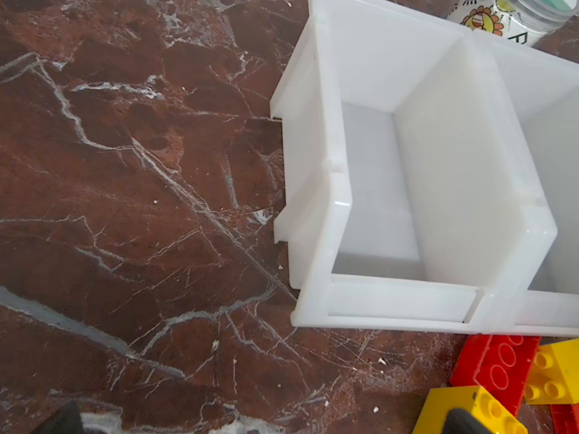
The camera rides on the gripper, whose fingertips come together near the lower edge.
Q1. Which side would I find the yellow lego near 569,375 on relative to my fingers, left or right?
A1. right

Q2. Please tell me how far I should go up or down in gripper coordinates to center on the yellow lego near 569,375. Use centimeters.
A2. 9.2 down

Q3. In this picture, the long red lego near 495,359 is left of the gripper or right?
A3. right

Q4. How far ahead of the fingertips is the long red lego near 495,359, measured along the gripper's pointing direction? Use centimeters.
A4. 10.1

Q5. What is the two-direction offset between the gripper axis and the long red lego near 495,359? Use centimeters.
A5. 14.3 to the right, then 8.4 down

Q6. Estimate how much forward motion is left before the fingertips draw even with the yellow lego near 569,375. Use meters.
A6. 0.097

